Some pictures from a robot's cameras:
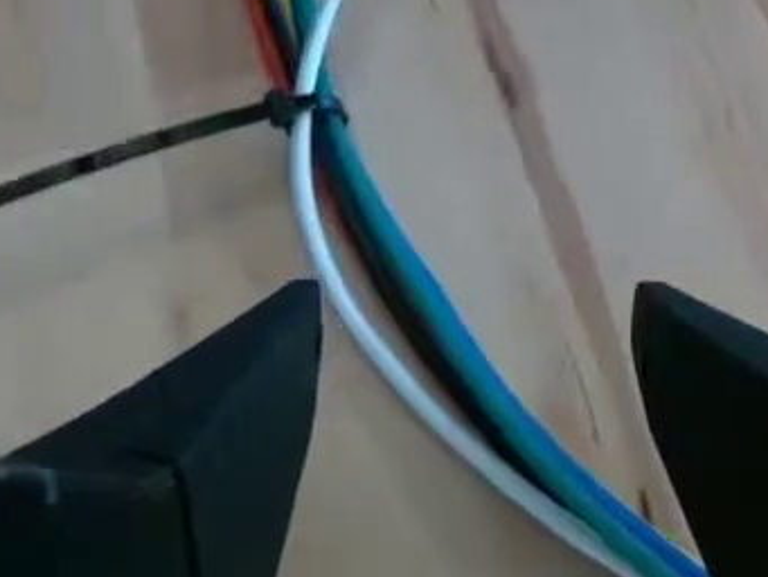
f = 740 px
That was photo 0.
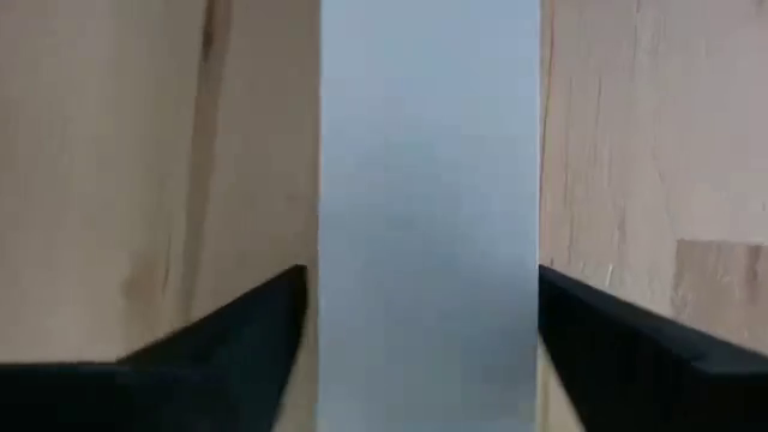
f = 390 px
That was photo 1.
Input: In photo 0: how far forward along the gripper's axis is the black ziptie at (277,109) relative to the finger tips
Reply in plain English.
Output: Close to 9 cm.
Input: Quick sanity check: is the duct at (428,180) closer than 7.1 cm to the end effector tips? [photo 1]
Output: yep
